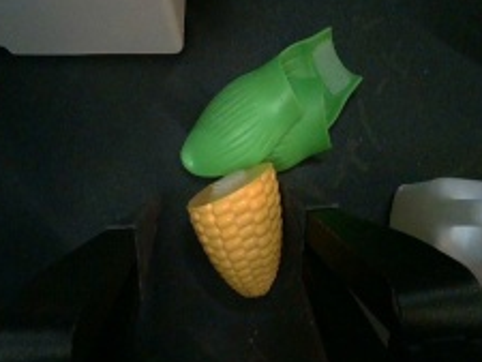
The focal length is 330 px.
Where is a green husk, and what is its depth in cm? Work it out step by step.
Pixel: (249, 116)
Opposite edges: (190, 169), (349, 73)
Size in pixels = sqrt((349 - 190)^2 + (169 - 73)^2) = 186 px
Real size ≈ 8.2 cm
Depth = focal length * real size / size in pixels = 330 * 8.2 / 186 = 14.5 cm
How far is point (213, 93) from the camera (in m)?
0.166
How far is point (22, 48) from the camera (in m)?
0.165
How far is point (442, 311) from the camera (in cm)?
7.2
